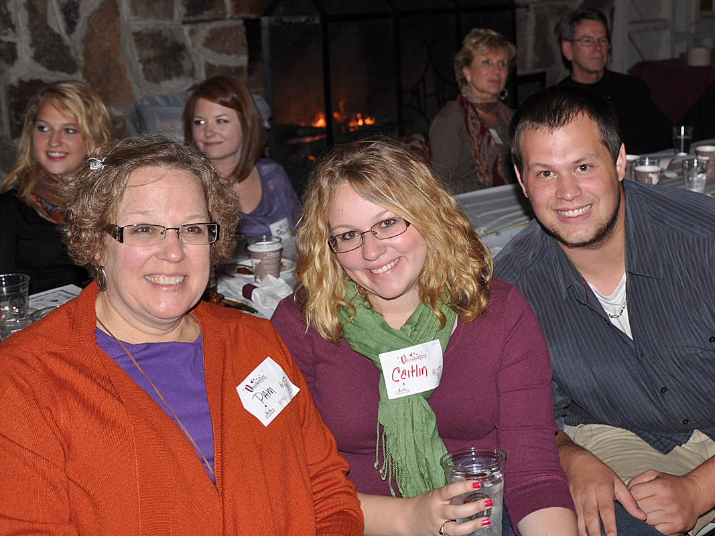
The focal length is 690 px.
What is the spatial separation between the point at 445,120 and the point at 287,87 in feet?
3.72

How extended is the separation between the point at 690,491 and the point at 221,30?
375 cm

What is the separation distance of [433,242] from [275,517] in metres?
0.69

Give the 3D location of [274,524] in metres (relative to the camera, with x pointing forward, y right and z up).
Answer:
(1.40, -0.17, -0.52)

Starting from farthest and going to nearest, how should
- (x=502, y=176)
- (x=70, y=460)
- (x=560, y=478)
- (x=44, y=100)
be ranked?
(x=502, y=176) → (x=44, y=100) → (x=560, y=478) → (x=70, y=460)

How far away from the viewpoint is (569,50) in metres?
4.82

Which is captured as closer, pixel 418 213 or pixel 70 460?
pixel 70 460

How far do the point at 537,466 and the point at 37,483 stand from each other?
1006 millimetres

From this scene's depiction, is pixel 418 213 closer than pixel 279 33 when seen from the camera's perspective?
Yes

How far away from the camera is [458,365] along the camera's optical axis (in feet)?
5.32

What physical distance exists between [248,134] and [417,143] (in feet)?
4.06

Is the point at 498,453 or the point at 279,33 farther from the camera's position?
the point at 279,33

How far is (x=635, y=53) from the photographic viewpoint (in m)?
6.98

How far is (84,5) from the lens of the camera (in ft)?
12.5

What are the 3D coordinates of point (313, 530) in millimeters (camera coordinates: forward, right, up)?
(1449, -91, -549)

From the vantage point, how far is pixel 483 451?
138 centimetres

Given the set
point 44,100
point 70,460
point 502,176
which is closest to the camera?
point 70,460

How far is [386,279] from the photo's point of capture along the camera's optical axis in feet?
5.16

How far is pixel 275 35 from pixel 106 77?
3.79 ft

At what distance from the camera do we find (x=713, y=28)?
25.2 feet

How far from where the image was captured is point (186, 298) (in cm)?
142

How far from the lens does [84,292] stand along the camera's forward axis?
1428 millimetres

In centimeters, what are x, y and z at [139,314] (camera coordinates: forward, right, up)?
(142, -45, -10)
